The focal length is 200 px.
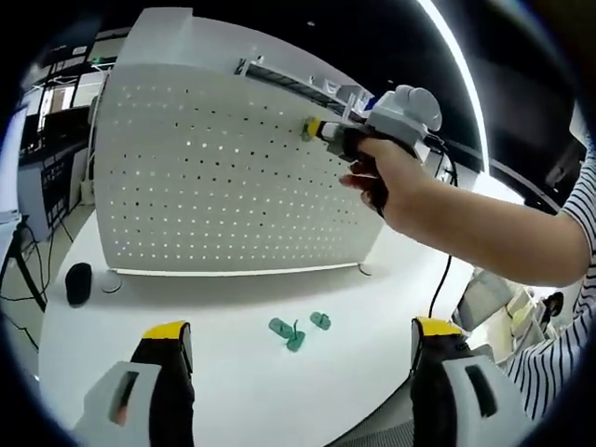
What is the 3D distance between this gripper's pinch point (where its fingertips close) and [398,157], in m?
0.155

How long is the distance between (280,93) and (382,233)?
0.965m

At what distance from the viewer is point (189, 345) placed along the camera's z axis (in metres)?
0.084

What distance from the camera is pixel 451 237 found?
0.125 metres

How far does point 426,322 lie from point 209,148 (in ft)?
1.052

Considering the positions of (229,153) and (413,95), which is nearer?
(413,95)

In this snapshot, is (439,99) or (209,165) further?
(439,99)

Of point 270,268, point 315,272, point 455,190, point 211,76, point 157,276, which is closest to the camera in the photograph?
point 455,190

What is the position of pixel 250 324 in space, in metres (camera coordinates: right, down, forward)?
(-0.088, 0.166, 0.314)

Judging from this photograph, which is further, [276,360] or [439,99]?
[439,99]

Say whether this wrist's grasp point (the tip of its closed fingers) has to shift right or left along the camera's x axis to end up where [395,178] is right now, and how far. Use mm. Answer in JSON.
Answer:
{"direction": "right", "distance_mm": 89}

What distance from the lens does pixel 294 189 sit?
36.8cm

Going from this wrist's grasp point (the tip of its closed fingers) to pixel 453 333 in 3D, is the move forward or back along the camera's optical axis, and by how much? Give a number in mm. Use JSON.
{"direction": "back", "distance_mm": 56}

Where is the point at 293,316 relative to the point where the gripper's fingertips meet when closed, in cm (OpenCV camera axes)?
(-0.9, 11.9, 24.2)

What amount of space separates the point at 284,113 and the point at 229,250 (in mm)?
273

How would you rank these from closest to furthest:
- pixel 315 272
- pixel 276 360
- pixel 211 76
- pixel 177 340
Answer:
pixel 177 340 < pixel 211 76 < pixel 276 360 < pixel 315 272

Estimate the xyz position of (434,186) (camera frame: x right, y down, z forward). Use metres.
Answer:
(0.110, -0.036, 0.131)

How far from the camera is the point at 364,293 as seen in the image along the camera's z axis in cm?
50.3

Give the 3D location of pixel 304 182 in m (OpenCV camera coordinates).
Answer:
(0.008, -0.091, 0.370)

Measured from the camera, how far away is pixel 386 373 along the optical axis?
0.281 meters

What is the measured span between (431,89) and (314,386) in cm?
376.0

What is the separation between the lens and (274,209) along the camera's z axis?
0.371m

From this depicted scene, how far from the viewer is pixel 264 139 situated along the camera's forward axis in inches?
11.36

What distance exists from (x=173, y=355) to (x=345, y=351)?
0.343 metres

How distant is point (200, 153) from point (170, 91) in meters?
0.112

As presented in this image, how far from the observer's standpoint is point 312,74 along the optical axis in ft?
7.669

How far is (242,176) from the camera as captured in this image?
306 millimetres
